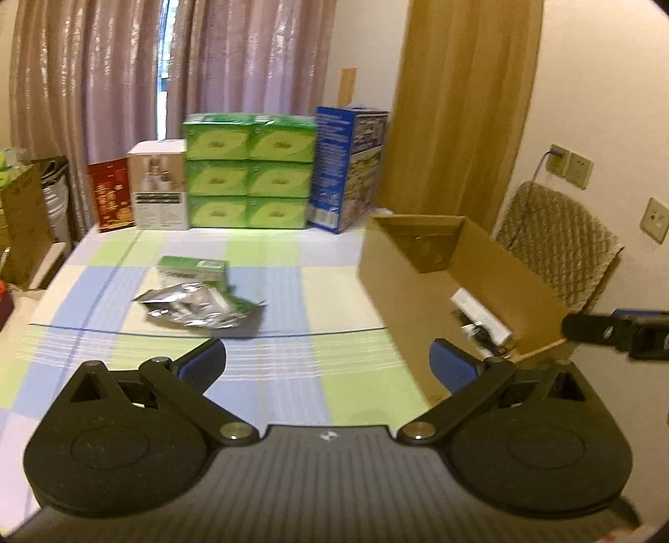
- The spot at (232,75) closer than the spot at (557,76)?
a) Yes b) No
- b) No
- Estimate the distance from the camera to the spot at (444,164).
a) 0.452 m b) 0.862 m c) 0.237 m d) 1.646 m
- b) 0.862 m
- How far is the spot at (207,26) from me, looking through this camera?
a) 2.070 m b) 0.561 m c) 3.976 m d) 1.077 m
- d) 1.077 m
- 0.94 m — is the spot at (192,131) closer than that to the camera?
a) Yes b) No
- a) Yes
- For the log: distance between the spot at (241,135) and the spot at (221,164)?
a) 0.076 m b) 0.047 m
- a) 0.076 m
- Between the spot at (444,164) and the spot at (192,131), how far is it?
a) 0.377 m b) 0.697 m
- b) 0.697 m
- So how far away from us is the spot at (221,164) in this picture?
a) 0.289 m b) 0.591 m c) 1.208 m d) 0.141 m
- b) 0.591 m
